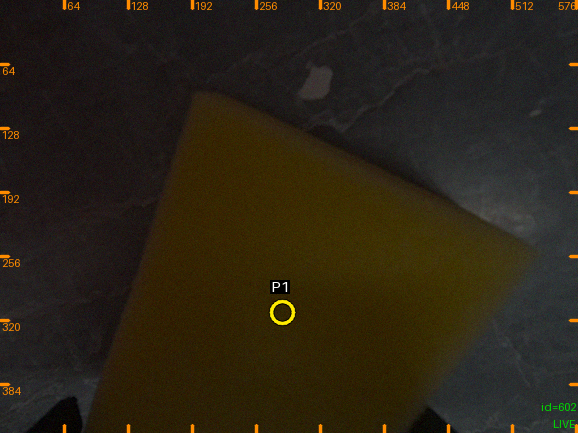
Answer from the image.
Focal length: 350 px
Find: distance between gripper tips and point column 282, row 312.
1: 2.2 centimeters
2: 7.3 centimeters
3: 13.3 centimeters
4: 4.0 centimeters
4
